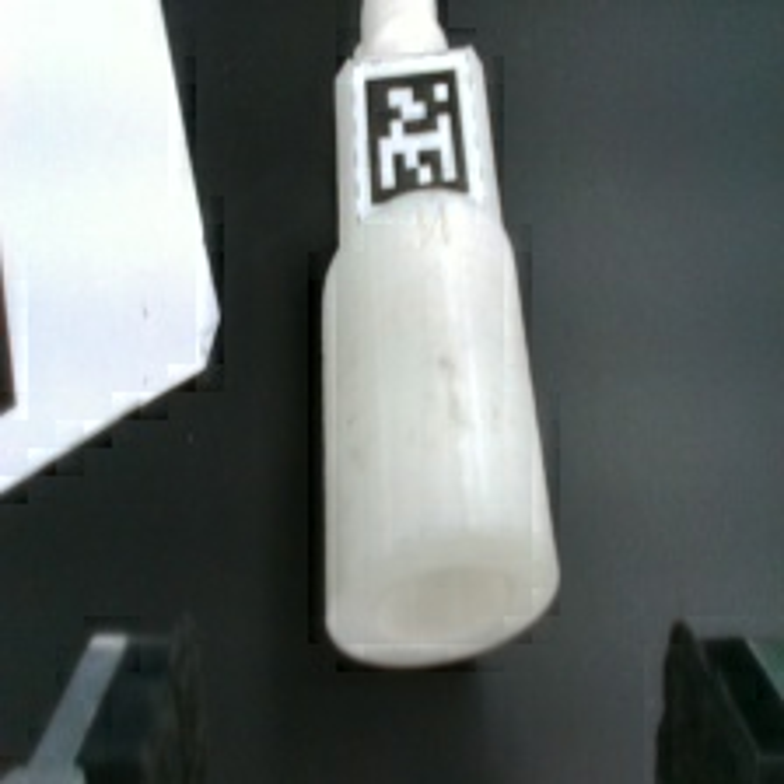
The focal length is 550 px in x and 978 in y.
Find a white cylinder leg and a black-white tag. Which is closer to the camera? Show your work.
White cylinder leg: pixel (428, 404), depth ≈ 8.8 cm
Black-white tag: pixel (414, 141), depth ≈ 10.8 cm
Comparison: 8.8 < 10.8
Answer: white cylinder leg
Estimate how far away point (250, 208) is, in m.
0.145
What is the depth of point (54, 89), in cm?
14.9
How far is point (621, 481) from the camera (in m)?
0.134
